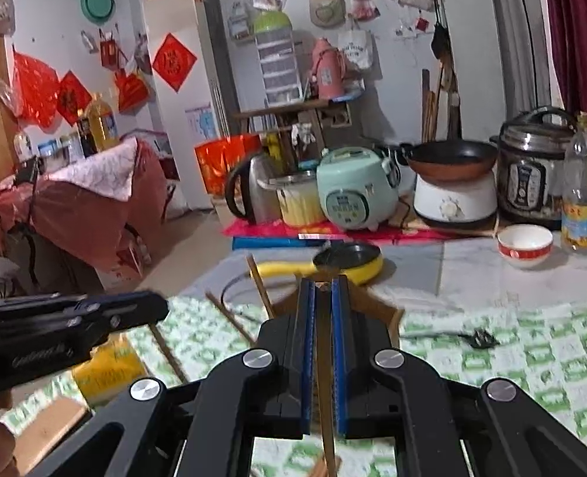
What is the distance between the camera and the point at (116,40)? 2.530m
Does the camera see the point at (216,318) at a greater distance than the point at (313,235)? No
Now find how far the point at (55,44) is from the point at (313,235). 2.604m
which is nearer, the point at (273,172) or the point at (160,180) The point at (273,172)
